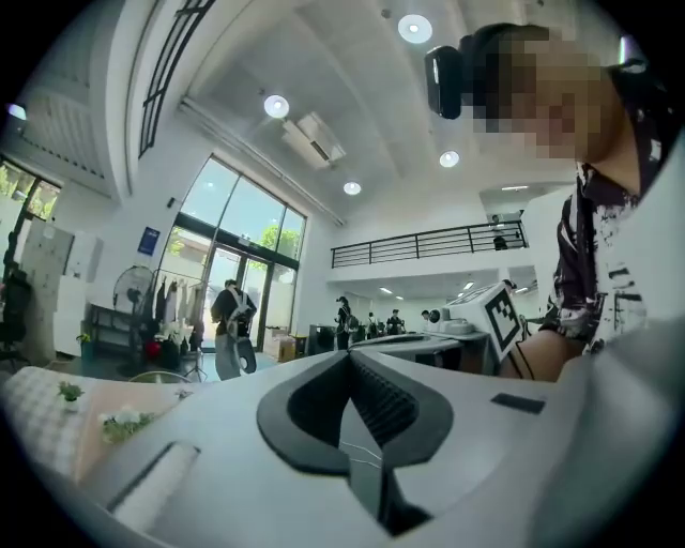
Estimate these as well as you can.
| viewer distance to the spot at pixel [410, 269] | 14.5 feet |
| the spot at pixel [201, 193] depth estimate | 8.5 feet |
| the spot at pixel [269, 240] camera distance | 13.5 feet |
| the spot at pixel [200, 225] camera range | 8.6 feet |
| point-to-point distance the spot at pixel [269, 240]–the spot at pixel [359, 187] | 10.0 feet |
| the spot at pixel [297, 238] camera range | 16.3 feet |
